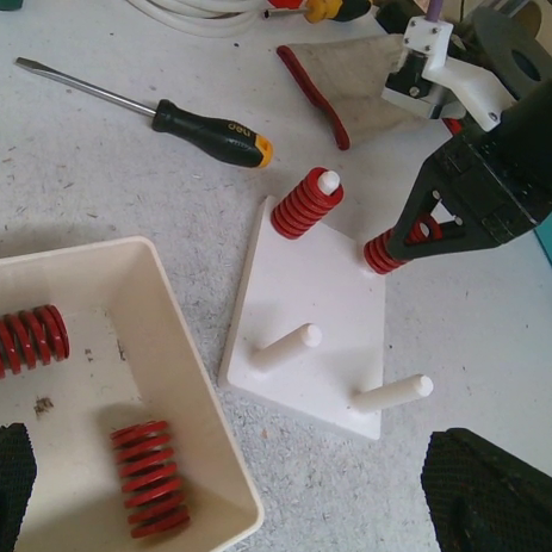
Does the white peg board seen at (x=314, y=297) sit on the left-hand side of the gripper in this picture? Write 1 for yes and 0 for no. 0
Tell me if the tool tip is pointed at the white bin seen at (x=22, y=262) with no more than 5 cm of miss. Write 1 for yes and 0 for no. 0
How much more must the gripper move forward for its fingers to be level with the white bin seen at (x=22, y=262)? Approx. 5 in
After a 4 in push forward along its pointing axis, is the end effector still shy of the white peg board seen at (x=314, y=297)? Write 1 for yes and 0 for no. 1
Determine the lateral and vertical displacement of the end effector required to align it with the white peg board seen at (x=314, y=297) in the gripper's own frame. 2 in right, 3 in down
